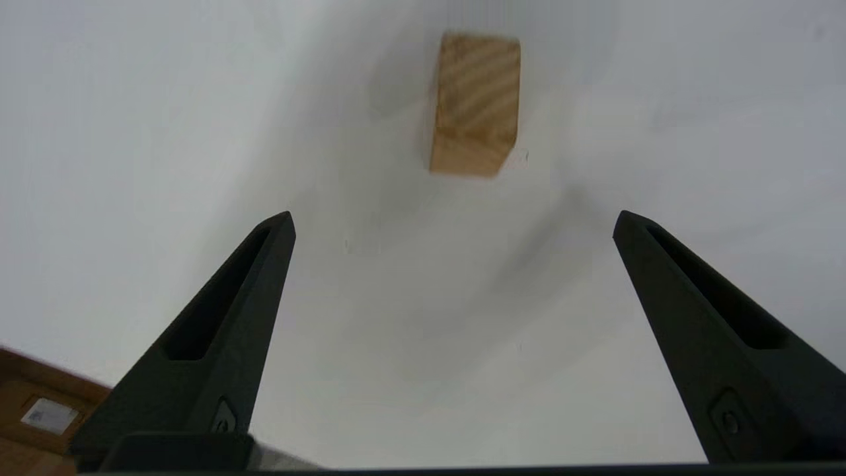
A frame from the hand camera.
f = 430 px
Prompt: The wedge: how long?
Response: Around 47 mm, longest side.

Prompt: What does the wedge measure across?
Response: I'd say 25 mm.

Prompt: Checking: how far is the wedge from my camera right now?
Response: That's 130 mm.

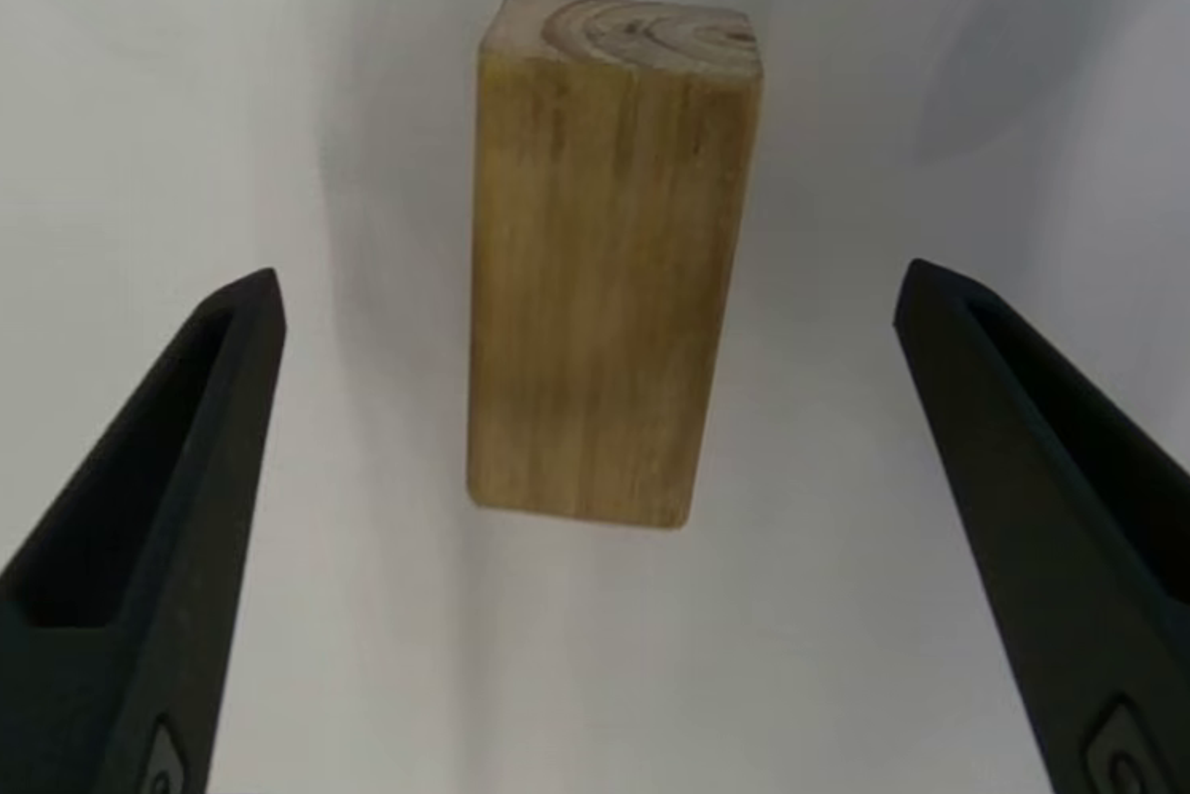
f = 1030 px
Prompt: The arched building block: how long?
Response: Around 62 mm, longest side.

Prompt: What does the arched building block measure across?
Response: I'd say 28 mm.

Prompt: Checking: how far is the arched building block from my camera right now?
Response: That's 110 mm.

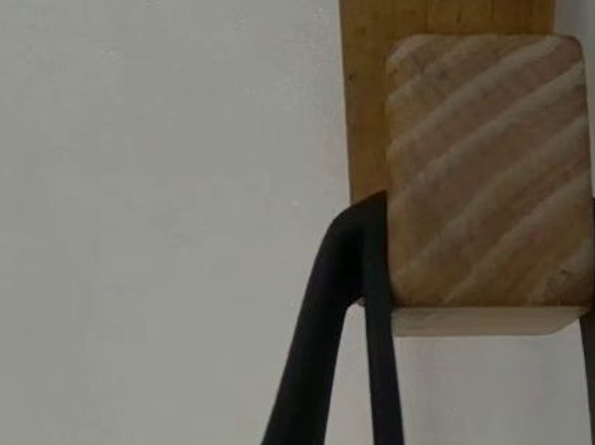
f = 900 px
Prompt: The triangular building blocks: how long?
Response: Around 32 mm, longest side.

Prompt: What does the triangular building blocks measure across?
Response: I'd say 22 mm.

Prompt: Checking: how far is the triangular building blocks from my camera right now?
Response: That's 100 mm.

